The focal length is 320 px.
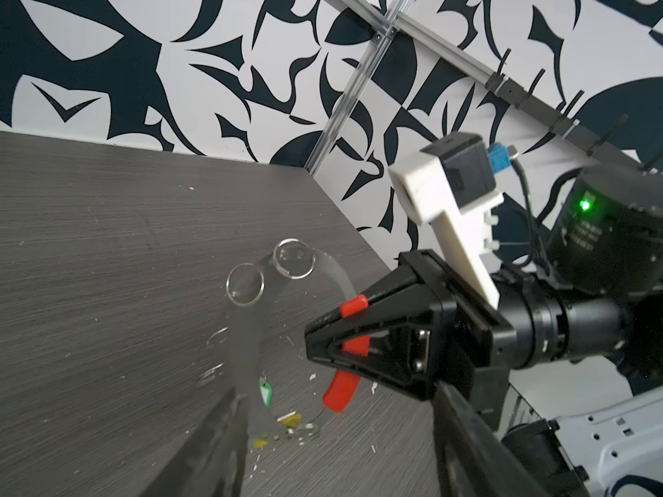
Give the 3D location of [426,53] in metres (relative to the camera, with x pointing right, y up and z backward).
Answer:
(0.235, 0.452, -0.744)

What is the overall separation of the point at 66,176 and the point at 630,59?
940 mm

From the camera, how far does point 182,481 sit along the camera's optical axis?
64 millimetres

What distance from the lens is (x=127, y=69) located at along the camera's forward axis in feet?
1.740

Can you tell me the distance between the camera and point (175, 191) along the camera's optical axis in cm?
56.8

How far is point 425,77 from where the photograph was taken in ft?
2.468

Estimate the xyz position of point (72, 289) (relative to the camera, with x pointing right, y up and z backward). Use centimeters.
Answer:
(-29.0, -4.2, -36.4)

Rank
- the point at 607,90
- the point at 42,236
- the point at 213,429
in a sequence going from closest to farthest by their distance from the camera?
the point at 213,429 < the point at 42,236 < the point at 607,90

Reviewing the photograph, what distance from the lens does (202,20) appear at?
546mm

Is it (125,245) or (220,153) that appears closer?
(125,245)

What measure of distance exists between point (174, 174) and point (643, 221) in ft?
2.134

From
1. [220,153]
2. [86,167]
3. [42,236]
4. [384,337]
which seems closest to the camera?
[384,337]

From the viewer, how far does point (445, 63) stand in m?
0.718

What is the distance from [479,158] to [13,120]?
2.193 ft

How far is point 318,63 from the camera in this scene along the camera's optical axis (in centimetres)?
76.1

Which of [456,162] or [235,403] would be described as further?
[456,162]

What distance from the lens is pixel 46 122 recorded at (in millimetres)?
511

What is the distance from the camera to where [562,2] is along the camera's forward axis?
571 mm

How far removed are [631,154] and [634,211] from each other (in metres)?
0.559

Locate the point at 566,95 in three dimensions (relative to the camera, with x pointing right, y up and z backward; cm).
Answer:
(45.7, 27.8, -58.3)

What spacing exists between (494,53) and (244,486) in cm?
82.3

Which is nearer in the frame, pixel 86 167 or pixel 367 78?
pixel 86 167

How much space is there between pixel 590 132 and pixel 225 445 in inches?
28.10
